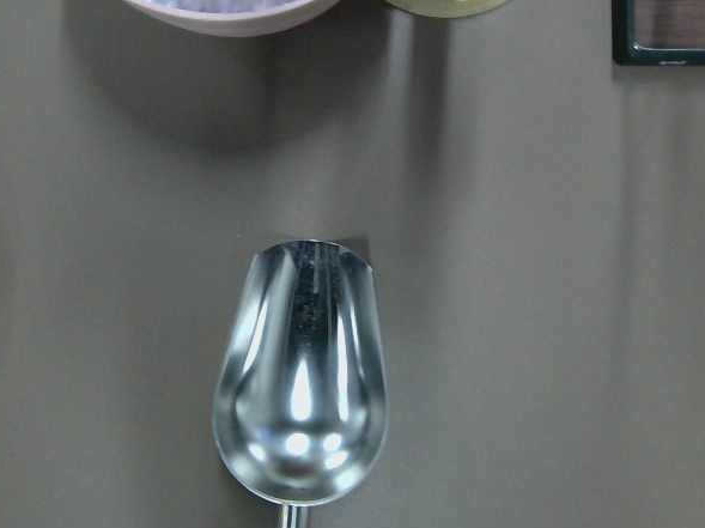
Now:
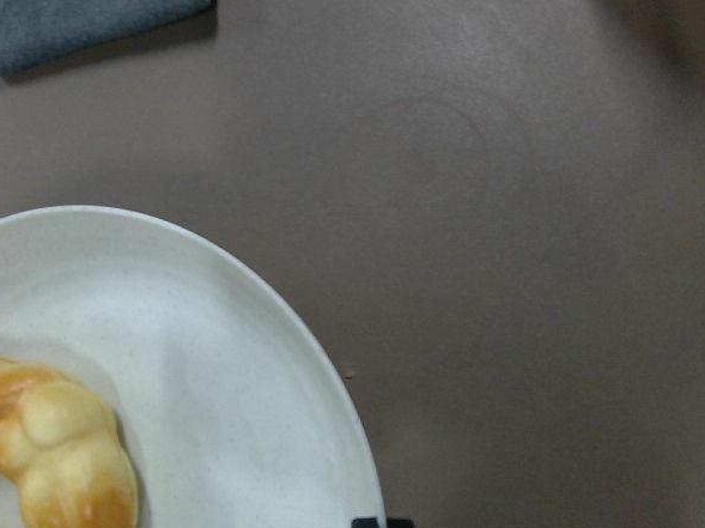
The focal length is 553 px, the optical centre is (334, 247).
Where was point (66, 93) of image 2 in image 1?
out of view
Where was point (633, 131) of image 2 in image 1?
[70, 115]
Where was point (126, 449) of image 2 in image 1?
out of view
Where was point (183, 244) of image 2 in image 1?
out of view
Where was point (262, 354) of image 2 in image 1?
out of view
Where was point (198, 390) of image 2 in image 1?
out of view
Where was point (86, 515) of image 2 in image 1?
out of view
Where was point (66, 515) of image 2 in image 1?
out of view
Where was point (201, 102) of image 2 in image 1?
out of view
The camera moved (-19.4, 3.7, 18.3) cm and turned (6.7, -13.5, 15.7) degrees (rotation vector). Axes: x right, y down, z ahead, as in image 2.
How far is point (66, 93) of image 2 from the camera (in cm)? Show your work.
Match in image 1: out of view, so can't triangulate
Depth ≈ 24.9 cm
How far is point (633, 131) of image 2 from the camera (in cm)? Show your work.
Match in image 1: (70, 115)
Lens distortion: small
Without the rotation = (70, 115) rotated by (-6.7, 13.5, -15.7) degrees = (203, 241)
Disparity in x = 203 − 633 = -430 px
Pixels from centre = 203 − 334 = -131 px
Depth = (focal length × move right − pixels from centre × move ahead) ÷ disparity = (553 × (-19.4) − (-131) × 18.3) ÷ (-430) = (-10728.2 − (-2397.3)) ÷ (-430) = -8330.9 ÷ (-430) = 19.4 cm
